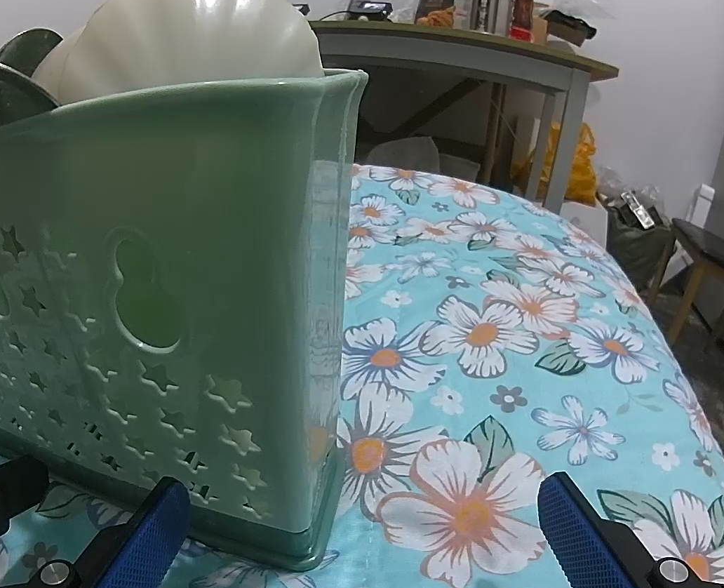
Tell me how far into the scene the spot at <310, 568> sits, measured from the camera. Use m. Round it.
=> approximately 0.12 m
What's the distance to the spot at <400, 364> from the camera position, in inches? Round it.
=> approximately 9 in
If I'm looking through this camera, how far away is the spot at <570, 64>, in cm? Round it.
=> approximately 52 cm
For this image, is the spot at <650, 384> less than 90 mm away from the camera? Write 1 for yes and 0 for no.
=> 0
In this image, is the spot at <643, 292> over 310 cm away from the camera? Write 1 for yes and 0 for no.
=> 0
